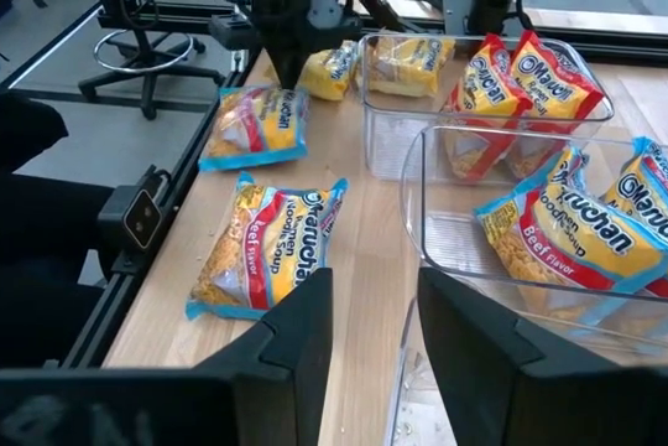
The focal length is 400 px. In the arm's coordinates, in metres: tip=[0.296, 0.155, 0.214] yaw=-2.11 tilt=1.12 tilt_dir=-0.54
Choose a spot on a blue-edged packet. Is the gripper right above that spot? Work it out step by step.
Blue-edged packet: pixel (256, 138)
Where the gripper would land: below the picture
Error right in the picture ≈ -0.101 m
Error up in the picture ≈ 0.311 m
Picture right, in the arm's axes = (cos(yaw), sin(yaw)) = (cos(-2.11), sin(-2.11)) = (-0.513, -0.858)
Picture up, in the arm's axes = (-sin(yaw), cos(yaw)) = (0.858, -0.513)
Move = error right × picture right + error up × picture up = -0.101 × (-0.513, -0.858) + 0.311 × (0.858, -0.513) = (0.319, -0.073) m
Goal = tip + move = (0.296, 0.155) + (0.319, -0.073) = (0.615, 0.082) m
Length of the move = √(0.319² + (-0.073)²) = 0.327 m
Lined up (within 0.02 m)? 0.327 ≥ 0.02, so no
